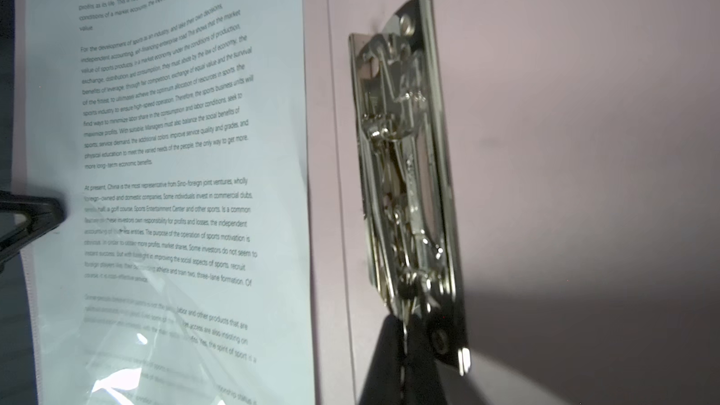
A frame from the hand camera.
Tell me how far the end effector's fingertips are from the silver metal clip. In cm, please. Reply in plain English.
The distance from the fingertips to the silver metal clip is 3.9 cm.
